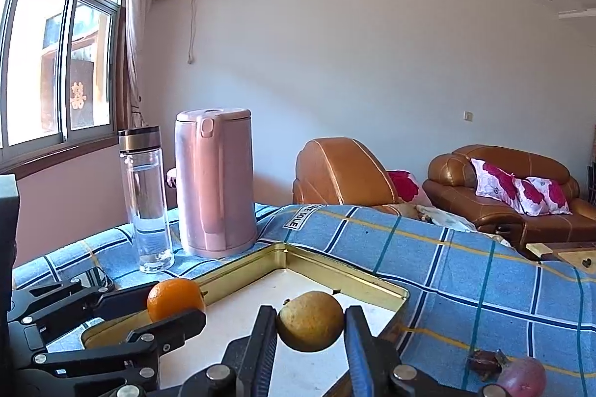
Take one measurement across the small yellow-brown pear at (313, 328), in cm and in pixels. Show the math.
Physical span ~ 2.4 cm
Edge pixels: (299, 295), (322, 350)
Span in the image = sqrt((322 - 299)**2 + (350 - 295)**2) = 60 px
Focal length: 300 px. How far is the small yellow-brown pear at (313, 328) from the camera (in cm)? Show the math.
Depth = focal length * physical span / span in the image = 300 * 2.4 / 60 = 12.0 cm
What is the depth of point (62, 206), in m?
1.218
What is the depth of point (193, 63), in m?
2.071
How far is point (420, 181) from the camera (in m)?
2.645
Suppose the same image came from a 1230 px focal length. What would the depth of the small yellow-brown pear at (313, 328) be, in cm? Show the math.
Depth = focal length * physical span / span in the image = 1230 * 2.4 / 60 = 49.2 cm
